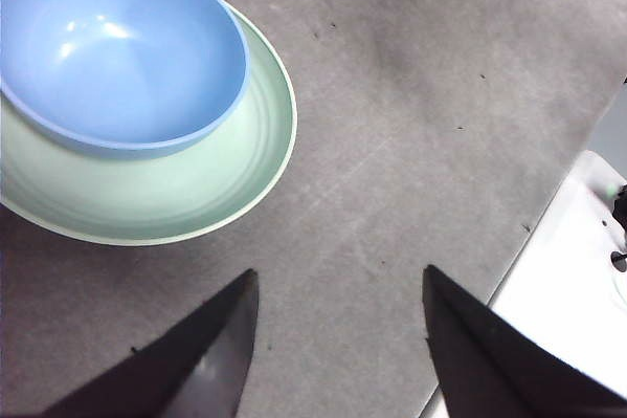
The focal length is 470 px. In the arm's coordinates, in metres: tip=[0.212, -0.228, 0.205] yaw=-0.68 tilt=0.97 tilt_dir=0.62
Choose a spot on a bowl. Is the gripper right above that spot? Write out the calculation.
Bowl: pixel (116, 45)
Spot straight below the gripper: (227, 383)
Offset right in the image ≈ -0.099 m
Offset up in the image ≈ 0.185 m
Image right, in the arm's axes = (cos(yaw), sin(yaw)) = (cos(-0.68), sin(-0.68)) = (0.778, -0.629)
Image up, in the arm's axes = (-sin(yaw), cos(yaw)) = (0.629, 0.778)
Move = offset right × image right + offset up × image up = -0.099 × (0.778, -0.629) + 0.185 × (0.629, 0.778) = (0.039, 0.206) m
Target = tip + move = (0.212, -0.228) + (0.039, 0.206) = (0.251, -0.022) m
Distance to move = √(0.039² + 0.206²) = 0.210 m
Lined up (within 0.02 m)? 0.210 ≥ 0.02, so no
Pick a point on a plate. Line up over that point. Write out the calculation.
Plate: pixel (179, 192)
Spot straight below the gripper: (227, 383)
Offset right in the image ≈ -0.046 m
Offset up in the image ≈ 0.099 m
Image right, in the arm's axes = (cos(yaw), sin(yaw)) = (cos(-0.68), sin(-0.68)) = (0.778, -0.629)
Image up, in the arm's axes = (-sin(yaw), cos(yaw)) = (0.629, 0.778)
Move = offset right × image right + offset up × image up = -0.046 × (0.778, -0.629) + 0.099 × (0.629, 0.778) = (0.026, 0.106) m
Target = tip + move = (0.212, -0.228) + (0.026, 0.106) = (0.238, -0.122) m
Distance to move = √(0.026² + 0.106²) = 0.109 m
Lined up to begin with (within 0.02 m)? 0.109 ≥ 0.02, so no
